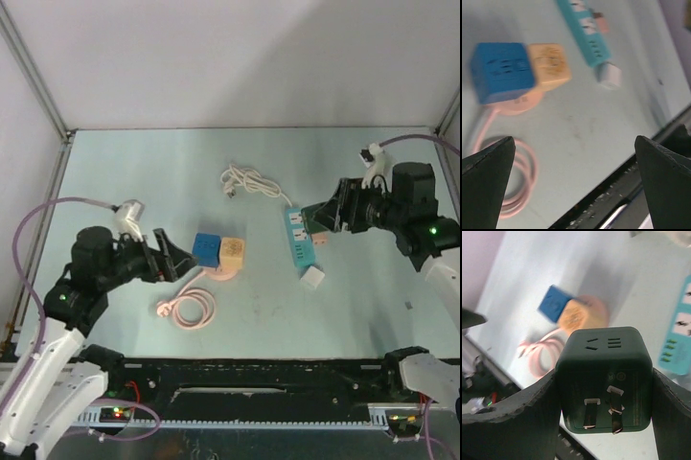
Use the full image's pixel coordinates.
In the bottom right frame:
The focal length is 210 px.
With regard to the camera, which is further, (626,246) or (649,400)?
(626,246)

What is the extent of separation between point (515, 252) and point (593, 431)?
0.668 meters

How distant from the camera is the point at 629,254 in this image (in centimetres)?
41.1

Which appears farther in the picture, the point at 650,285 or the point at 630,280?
the point at 630,280

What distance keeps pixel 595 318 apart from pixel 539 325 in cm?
22.3

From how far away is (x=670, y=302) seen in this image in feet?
1.138

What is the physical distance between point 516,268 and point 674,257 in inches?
18.62

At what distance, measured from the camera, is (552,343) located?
1.665ft

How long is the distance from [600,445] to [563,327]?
0.787 feet

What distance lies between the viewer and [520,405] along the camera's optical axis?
0.275 feet

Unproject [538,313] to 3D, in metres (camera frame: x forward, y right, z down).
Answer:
(0.563, -0.099, -0.085)

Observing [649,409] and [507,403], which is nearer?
[507,403]

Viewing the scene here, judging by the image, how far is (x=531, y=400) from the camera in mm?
91

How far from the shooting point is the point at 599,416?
0.124 m

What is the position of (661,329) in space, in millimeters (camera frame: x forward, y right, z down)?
(351, 152, -28)

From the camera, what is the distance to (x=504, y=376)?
0.615 metres

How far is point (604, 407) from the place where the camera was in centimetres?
12.1
